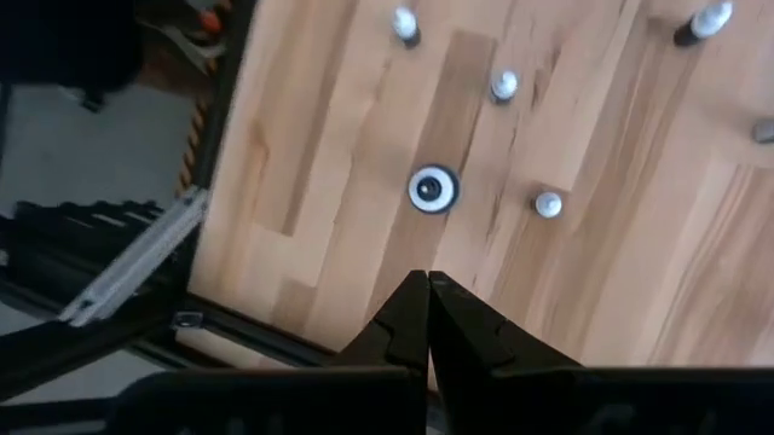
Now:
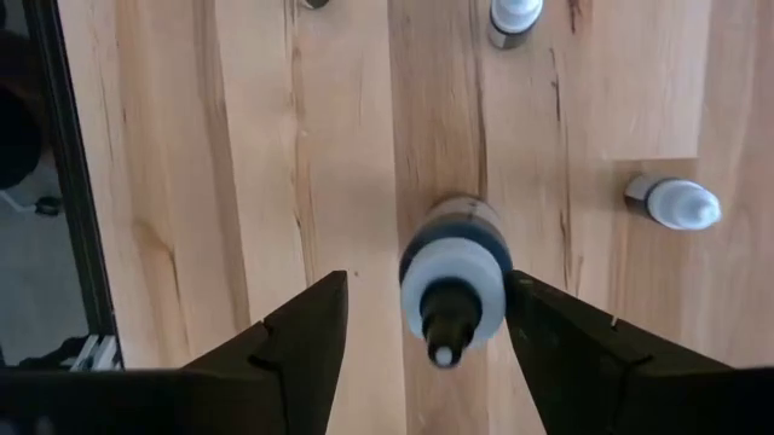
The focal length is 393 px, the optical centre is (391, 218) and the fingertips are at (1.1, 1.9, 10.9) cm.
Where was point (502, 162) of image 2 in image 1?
[475, 162]
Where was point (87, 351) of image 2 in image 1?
[189, 193]
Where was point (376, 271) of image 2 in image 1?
[387, 198]
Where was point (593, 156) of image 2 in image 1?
[522, 175]
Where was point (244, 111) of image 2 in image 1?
[346, 86]
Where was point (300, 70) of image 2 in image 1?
[386, 76]
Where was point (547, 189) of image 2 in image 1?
[493, 184]
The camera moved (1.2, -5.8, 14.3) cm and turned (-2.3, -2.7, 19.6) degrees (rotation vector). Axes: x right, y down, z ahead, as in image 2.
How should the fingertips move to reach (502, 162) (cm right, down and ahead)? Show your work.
Same point in image 1: (475, 162)
Lens distortion: small
Without the rotation = (475, 162) rotated by (2.3, 2.7, -19.6) degrees = (468, 117)
Parallax in y = 117 − 162 = -45 px
Pixels from centre = 117 − 218 = -101 px
Depth = (focal length × move down − pixels from centre × move ahead) ÷ parallax = (393 × (-5.8) − (-101) × 14.3) ÷ (-45) = (-2279.4 − (-1444.3)) ÷ (-45) = -835.1 ÷ (-45) = 18.6 cm
Right of the camera = (x − centre x) × depth ÷ focal length = (502 − 391) × 18.6 ÷ 393 = 5.3 cm
Down from the camera = (y − centre y) × depth ÷ focal length = (162 − 218) × 18.6 ÷ 393 = -2.7 cm
Offset = (right, down, depth) − fingertips = (5.3, -2.7, 18.6) − (1.1, 1.9, 10.9) = (4.2, -4.6, 7.7) cm
Between the fingers? no
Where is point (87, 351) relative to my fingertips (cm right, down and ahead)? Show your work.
Same point in image 1: (189, 193)
Lens distortion: small
Without the rotation = (189, 193) rotated by (2.3, 2.7, -19.6) degrees = (212, 243)
Parallax in x = 212 − 87 = 125 px
Pixels from centre = 212 − 391 = -179 px
Depth = (focal length × move right − pixels from centre × move ahead) ÷ parallax = (393 × 1.2 − (-179) × 14.3) ÷ 125 = (471.6 − (-2559.7)) ÷ 125 = 3031.3 ÷ 125 = 24.3 cm
Right of the camera ≈ -19.1 cm
Down from the camera ≈ 8.3 cm
Offset = (right, down, depth) − fingertips = (-19.1, 8.3, 24.3) − (1.1, 1.9, 10.9) = (-20.2, 6.4, 13.4) cm
Between the fingers? no
